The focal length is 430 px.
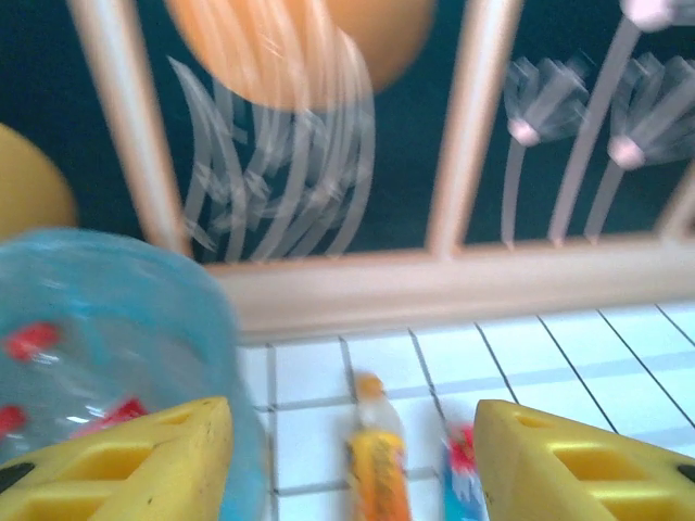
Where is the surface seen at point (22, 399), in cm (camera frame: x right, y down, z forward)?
(-22.8, 9.7, 30.0)

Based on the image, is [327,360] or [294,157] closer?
[294,157]

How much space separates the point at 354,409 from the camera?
0.516 metres

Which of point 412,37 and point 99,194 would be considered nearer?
point 412,37

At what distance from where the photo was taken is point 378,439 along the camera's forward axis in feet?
1.387

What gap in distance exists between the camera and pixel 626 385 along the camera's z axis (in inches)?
21.79

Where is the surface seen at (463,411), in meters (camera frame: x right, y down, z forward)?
(0.143, 0.181, 0.519)

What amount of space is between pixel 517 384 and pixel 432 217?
0.792 ft

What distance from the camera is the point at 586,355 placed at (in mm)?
590

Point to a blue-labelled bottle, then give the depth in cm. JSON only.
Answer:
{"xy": [460, 479], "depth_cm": 40.2}

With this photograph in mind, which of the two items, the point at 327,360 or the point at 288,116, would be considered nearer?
the point at 288,116

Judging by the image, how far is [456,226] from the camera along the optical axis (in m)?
0.562

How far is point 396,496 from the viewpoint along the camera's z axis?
1.268ft

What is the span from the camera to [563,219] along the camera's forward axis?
0.581m

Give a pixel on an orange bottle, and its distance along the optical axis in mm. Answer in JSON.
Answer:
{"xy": [376, 461], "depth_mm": 408}

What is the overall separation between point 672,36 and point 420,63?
269mm

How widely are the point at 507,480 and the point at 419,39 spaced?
424 mm

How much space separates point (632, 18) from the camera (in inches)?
16.84

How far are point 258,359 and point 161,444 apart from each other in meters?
0.518
